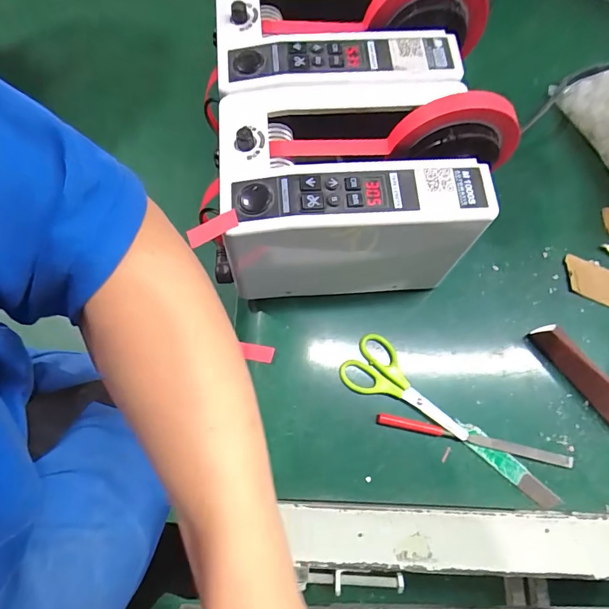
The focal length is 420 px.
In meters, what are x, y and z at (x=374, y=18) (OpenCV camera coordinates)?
(0.064, -0.261, 0.380)

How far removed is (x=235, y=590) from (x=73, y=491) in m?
0.203

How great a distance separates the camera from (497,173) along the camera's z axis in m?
0.482

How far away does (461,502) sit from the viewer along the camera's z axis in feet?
1.258

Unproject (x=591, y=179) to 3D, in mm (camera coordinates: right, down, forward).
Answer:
(340, -147, 492)

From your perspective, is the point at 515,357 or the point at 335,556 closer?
the point at 335,556

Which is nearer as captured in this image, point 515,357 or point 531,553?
point 531,553

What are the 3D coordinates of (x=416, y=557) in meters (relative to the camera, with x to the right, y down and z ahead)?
(0.097, 0.218, 0.360)

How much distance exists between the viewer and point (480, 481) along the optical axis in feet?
1.271

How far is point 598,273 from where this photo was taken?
1.474 feet

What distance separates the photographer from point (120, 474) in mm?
325

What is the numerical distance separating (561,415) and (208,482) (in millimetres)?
384

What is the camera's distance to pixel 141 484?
0.341 m

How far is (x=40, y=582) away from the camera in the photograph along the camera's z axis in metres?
0.265

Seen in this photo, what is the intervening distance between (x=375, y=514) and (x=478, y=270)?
0.888ft

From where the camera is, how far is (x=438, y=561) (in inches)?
14.13

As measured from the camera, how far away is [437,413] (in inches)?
15.74

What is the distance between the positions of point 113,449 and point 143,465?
3.4 cm

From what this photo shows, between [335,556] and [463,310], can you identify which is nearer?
[335,556]

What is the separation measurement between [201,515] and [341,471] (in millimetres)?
256

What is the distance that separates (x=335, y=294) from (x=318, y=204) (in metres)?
0.148
